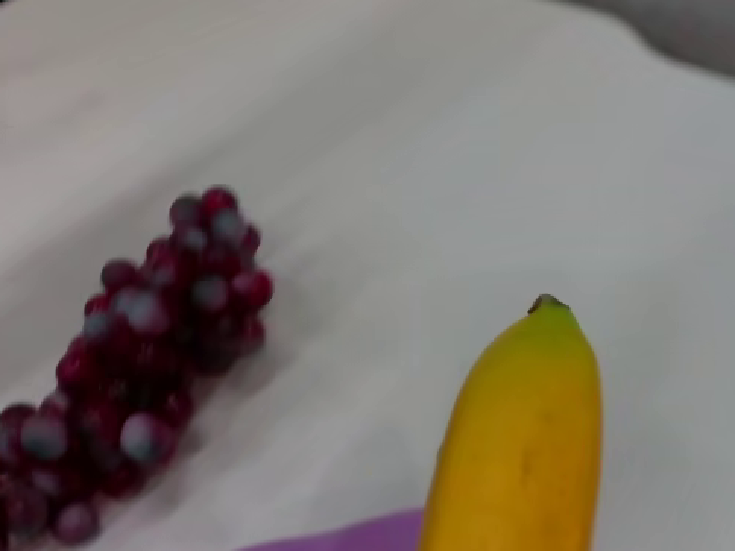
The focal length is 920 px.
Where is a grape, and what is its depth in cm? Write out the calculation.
Position in the image: (78, 521)
Opposite edges: (53, 523), (97, 523)
Size in the image = 97 - 53 = 44 px
Physical size ≈ 1.7 cm
Depth = focal length · physical size / size in the image = 920 · 1.7 / 44 = 35.5 cm
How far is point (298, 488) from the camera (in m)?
0.366
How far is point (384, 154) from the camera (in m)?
0.503
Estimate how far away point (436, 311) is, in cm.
41.9
